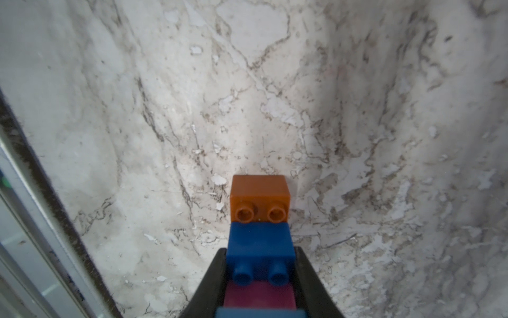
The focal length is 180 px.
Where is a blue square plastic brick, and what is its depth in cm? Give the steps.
Position in the image: (260, 254)
Opposite edges: (226, 253), (294, 254)
Size in the image = sqrt((294 - 226)^2 + (254 - 253)^2) = 68 px
Actual size ≈ 3.0 cm
Depth = focal length * actual size / size in the image = 180 * 3.0 / 68 = 7.9 cm
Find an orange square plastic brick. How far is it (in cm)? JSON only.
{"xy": [260, 198], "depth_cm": 9.1}
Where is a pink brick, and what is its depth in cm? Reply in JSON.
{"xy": [260, 295], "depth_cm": 7.6}
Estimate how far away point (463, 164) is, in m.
0.111
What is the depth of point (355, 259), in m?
0.143
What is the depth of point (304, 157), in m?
0.105
